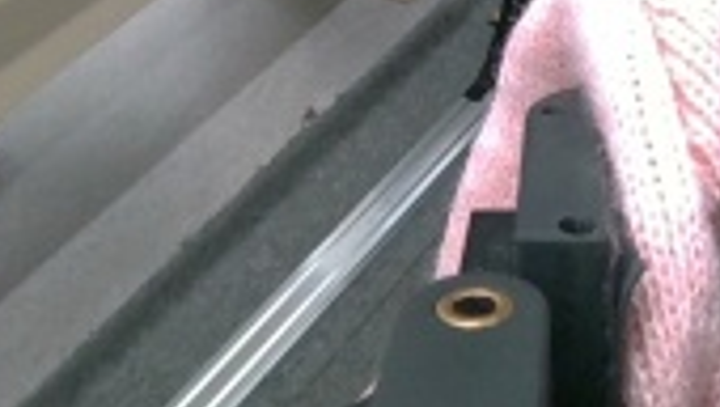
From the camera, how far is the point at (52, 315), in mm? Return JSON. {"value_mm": 1537}
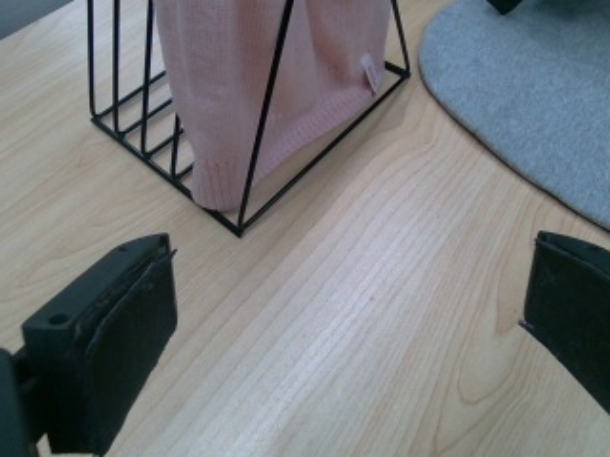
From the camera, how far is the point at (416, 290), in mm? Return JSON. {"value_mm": 232}
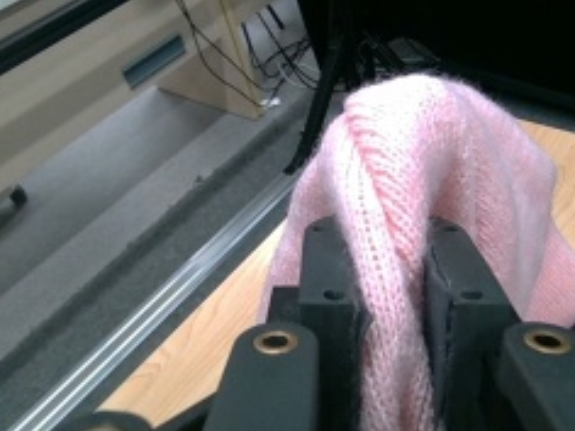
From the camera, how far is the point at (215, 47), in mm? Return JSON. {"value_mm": 1688}
